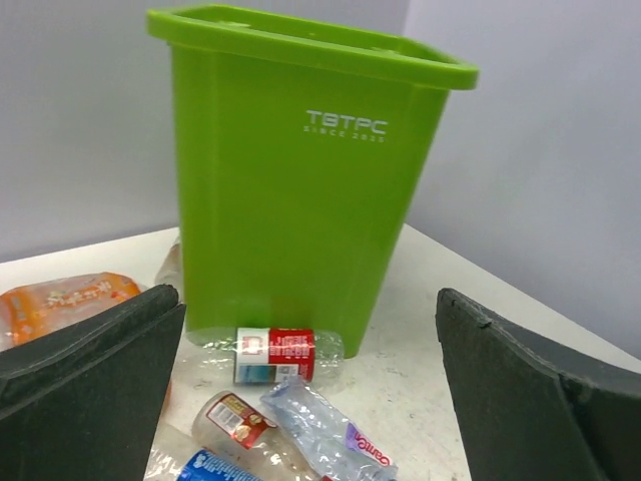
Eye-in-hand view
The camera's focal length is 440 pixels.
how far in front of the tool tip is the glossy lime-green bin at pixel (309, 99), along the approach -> Roughly 0.26 m ahead of the tips.
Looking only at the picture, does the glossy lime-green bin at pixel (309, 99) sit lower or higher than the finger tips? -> In the picture, the glossy lime-green bin at pixel (309, 99) appears higher than the finger tips.
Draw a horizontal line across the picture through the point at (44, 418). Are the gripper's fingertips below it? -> No.
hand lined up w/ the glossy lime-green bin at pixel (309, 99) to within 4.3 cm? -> No
